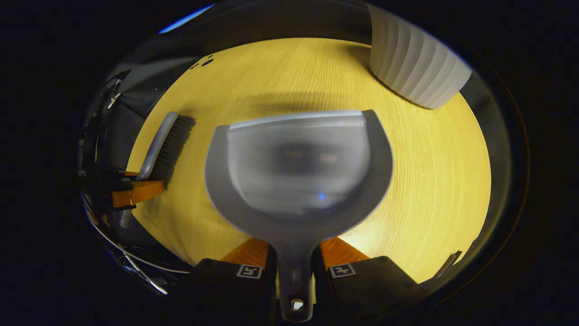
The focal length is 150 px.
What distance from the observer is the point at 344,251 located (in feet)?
0.28

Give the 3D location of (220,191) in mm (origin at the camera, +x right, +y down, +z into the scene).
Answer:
(-74, 30, 139)

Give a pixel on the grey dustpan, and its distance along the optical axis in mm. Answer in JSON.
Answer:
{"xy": [298, 167], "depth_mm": 159}

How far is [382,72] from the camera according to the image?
0.531 feet

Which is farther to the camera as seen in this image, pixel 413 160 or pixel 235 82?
pixel 235 82

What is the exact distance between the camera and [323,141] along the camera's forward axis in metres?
0.16

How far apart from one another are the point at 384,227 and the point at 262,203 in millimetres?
160

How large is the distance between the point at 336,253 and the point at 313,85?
0.27m

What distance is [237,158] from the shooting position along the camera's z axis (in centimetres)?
16.9

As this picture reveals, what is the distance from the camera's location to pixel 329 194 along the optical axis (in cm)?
14.5

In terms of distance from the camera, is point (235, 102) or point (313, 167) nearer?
point (313, 167)

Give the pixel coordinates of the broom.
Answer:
(159, 139)

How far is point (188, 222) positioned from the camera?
182 millimetres

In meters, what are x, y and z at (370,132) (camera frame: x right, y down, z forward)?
(0.091, -0.044, 0.143)

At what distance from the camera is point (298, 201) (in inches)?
5.86

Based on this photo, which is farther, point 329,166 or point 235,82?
point 235,82

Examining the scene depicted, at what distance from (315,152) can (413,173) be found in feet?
0.51

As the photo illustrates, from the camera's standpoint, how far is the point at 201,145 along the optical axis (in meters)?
0.21

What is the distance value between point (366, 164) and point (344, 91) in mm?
155
